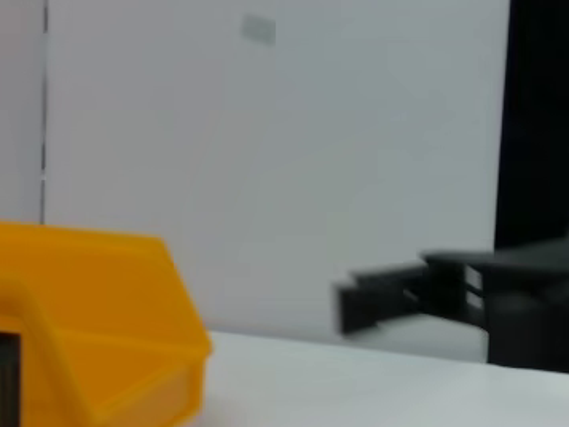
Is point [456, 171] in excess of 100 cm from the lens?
No.
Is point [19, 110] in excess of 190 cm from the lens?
No.
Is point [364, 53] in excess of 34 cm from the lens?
Yes.
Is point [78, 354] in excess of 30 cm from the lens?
Yes.
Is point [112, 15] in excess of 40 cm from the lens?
Yes.
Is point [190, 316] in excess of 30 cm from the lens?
Yes.
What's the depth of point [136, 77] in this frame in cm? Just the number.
84.5
